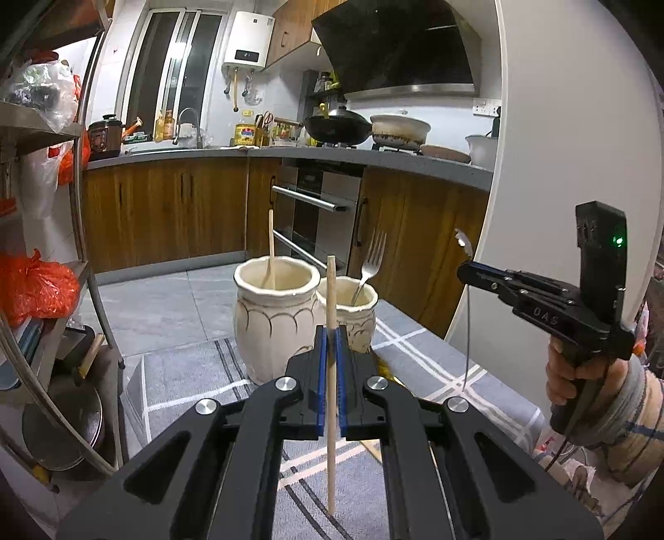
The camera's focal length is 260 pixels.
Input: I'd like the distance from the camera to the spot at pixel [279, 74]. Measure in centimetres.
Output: 155.1 centimetres
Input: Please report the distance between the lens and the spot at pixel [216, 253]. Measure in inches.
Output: 63.9 inches
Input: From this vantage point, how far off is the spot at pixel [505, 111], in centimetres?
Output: 27.2 centimetres
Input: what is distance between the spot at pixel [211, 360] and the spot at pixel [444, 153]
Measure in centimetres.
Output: 74.1 centimetres
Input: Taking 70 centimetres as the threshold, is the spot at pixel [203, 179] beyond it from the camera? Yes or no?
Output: Yes
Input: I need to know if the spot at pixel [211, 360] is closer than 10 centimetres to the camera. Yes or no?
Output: No
